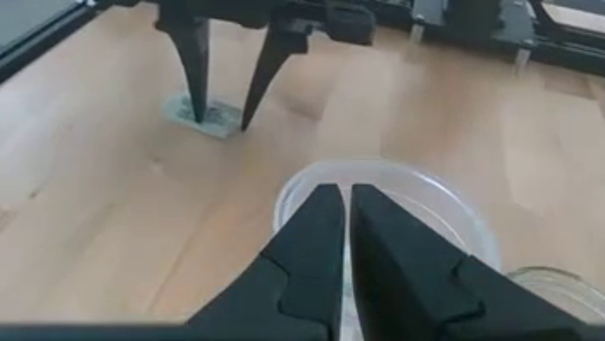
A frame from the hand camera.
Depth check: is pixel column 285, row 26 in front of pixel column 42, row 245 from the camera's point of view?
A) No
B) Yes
A
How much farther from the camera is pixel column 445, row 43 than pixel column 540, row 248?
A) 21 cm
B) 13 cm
A
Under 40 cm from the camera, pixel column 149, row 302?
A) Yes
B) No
A
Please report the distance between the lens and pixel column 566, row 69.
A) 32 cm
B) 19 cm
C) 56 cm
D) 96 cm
C
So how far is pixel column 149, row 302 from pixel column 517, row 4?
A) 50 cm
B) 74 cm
A
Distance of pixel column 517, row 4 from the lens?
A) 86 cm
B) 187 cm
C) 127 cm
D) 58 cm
D
